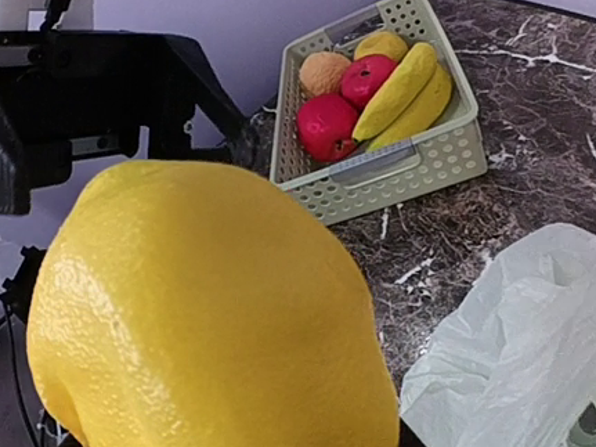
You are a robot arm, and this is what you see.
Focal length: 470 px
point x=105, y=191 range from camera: 7.5 centimeters
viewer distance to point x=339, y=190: 45.6 centimeters
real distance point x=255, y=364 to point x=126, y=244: 2.5 centimeters
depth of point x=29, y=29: 17.4 centimeters
